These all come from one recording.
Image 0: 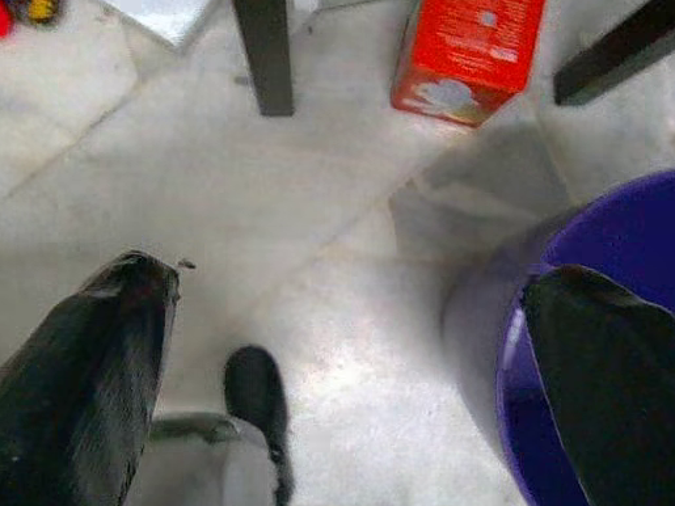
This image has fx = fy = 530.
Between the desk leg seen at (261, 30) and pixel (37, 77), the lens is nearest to the desk leg seen at (261, 30).
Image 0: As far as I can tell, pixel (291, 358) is 636 millimetres from the camera.
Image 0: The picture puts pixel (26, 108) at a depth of 605 millimetres.
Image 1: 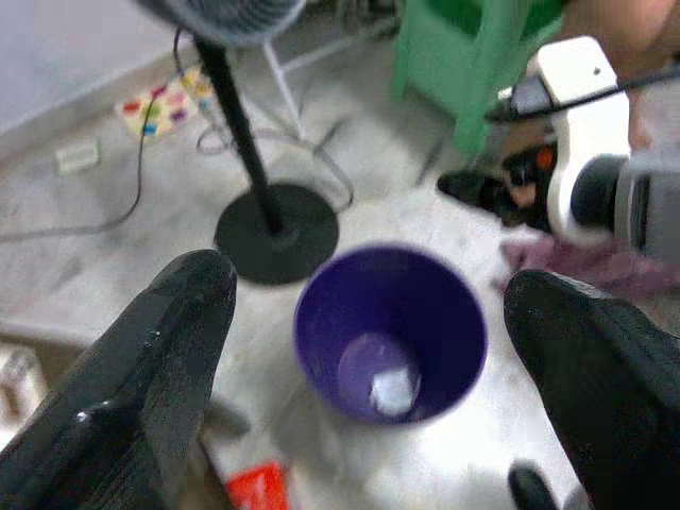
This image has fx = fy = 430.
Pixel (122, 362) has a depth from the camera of 60 millimetres.
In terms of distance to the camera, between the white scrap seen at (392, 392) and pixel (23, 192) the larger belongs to pixel (23, 192).
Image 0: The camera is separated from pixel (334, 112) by 637 millimetres.
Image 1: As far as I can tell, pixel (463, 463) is 796 millimetres from the camera.
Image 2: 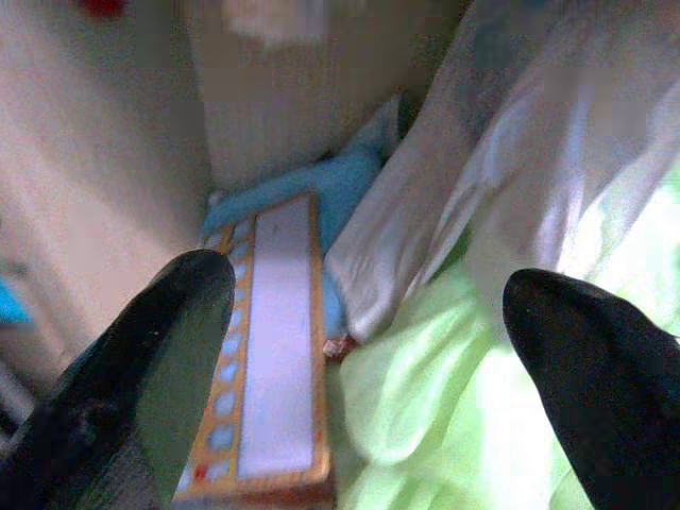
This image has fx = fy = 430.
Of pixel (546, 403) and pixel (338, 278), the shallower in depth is pixel (546, 403).
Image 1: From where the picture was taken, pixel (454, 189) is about 362 millimetres away.
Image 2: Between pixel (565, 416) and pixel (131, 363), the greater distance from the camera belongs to pixel (565, 416).
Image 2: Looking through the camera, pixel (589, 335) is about 73 millimetres away.
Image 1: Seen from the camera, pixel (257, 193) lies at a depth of 874 millimetres.
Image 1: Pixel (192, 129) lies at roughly 1180 millimetres from the camera.
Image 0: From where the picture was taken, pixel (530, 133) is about 662 millimetres away.
